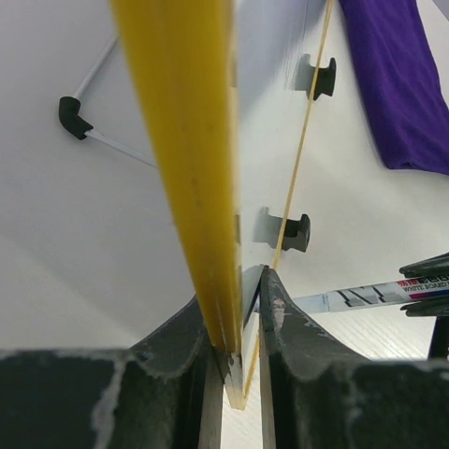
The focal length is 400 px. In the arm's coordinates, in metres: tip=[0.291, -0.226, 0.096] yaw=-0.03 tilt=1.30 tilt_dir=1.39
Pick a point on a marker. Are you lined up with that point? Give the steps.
Marker: at (412, 290)
Going straight down, the gripper lands at: (159, 313)
Offset right in the picture ≈ 0.077 m
Offset up in the picture ≈ 0.000 m
Picture right, in the arm's axes = (cos(yaw), sin(yaw)) = (cos(-0.03), sin(-0.03)) = (1.000, -0.030)
Picture up, in the arm's axes = (-sin(yaw), cos(yaw)) = (0.030, 1.000)
Move = offset right × picture right + offset up × picture up = 0.077 × (1.000, -0.030) + 0.000 × (0.030, 1.000) = (0.077, -0.002) m
New position = tip + move = (0.291, -0.226) + (0.077, -0.002) = (0.368, -0.228) m
Distance to move = √(0.077² + (-0.002)²) = 0.077 m
Lined up (within 0.02 m)? 0.077 ≥ 0.02, so no
